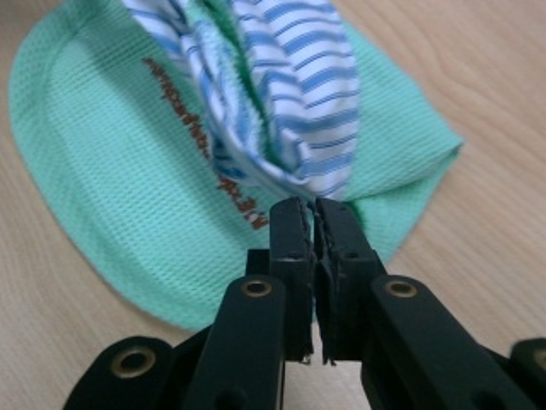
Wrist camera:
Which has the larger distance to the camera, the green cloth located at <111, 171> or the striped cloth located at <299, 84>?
green cloth

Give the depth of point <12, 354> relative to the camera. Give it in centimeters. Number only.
12.3

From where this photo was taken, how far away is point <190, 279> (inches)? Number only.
5.3

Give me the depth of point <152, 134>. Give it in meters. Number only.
0.157

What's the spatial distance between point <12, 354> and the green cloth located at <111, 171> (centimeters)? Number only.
7.1

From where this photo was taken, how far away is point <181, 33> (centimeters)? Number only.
10.1

